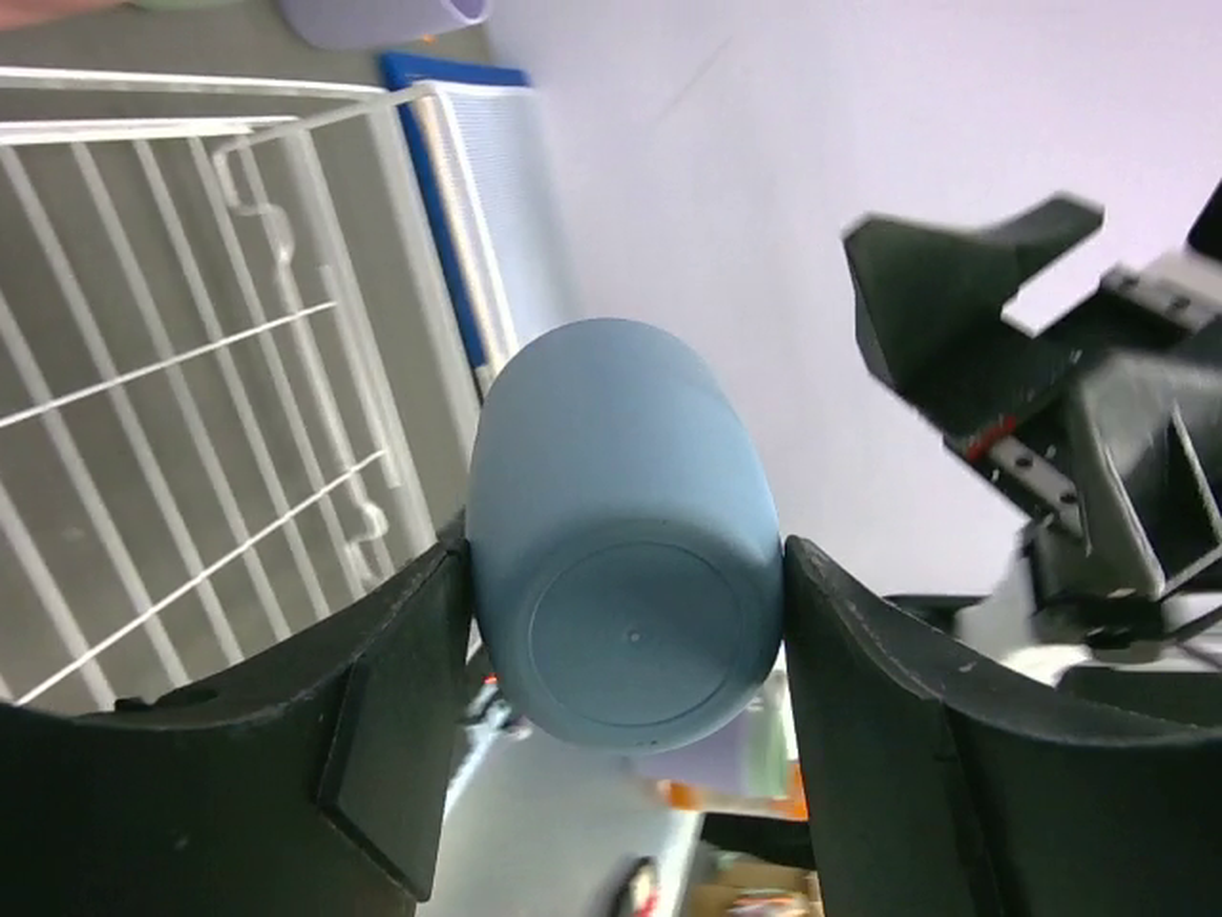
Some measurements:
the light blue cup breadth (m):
0.055
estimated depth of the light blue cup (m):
0.120
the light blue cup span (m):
0.097
